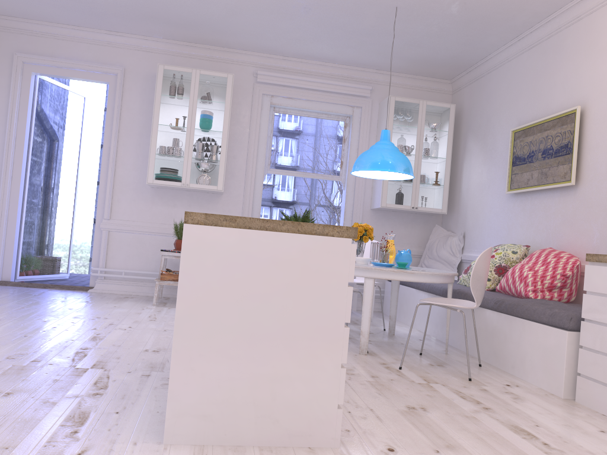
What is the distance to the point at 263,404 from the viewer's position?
6.40 feet

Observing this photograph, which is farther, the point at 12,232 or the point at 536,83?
the point at 12,232

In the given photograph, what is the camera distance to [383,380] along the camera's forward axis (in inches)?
122

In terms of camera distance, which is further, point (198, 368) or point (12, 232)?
point (12, 232)

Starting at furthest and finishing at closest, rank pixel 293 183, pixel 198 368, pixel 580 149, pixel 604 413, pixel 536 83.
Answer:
pixel 293 183 > pixel 536 83 > pixel 580 149 > pixel 604 413 > pixel 198 368

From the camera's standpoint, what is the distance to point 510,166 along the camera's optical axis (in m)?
5.05

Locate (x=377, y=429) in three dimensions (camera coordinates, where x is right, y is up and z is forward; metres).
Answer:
(0.31, -0.86, 2.23)

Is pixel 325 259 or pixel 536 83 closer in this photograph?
pixel 325 259

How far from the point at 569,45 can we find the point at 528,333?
2.58m

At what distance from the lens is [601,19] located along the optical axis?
13.4 feet

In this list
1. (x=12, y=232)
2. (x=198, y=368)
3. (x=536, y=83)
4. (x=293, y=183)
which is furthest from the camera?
(x=293, y=183)

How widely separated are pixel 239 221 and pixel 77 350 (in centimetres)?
181

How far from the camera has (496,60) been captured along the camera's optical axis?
5.59 meters

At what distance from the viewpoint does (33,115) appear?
6.04 metres

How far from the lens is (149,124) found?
6.03 m

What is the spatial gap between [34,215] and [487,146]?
17.2ft

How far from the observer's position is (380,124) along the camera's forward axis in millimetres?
6364

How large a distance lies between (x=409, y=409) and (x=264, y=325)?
1.04 m

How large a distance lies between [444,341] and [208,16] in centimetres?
385

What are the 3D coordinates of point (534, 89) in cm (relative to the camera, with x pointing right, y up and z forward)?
(214, 128, 488)

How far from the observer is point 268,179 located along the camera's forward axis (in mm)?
9602

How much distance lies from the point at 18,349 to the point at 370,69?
492 centimetres

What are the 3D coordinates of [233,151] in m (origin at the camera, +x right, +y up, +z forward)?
(-0.83, 0.89, 6.18)
